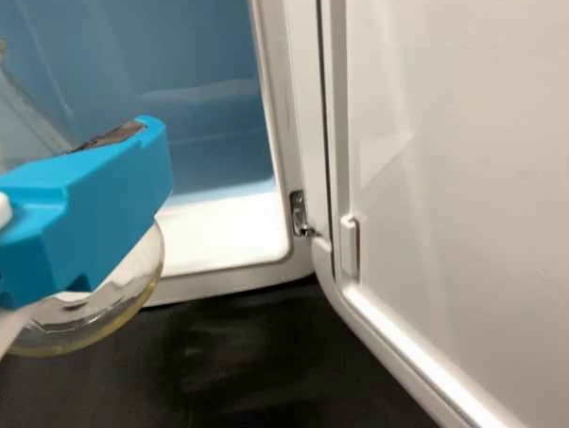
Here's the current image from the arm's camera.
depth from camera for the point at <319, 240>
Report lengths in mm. 248 mm
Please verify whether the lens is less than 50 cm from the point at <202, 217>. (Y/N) Y
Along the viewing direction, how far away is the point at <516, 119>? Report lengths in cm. 11.9 cm
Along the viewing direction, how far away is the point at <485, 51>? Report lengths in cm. 12.0 cm
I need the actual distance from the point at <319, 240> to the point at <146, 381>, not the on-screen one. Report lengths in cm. 13.7 cm
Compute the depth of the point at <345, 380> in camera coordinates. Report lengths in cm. 23.6 cm
